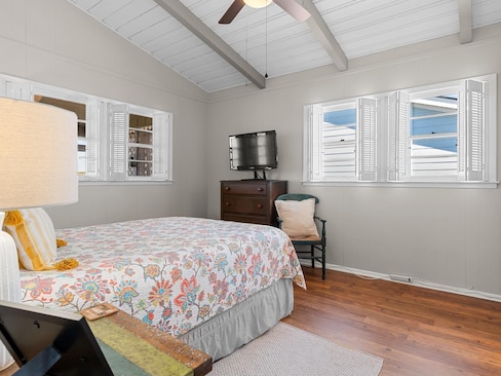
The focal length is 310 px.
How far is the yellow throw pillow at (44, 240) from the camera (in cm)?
143.9
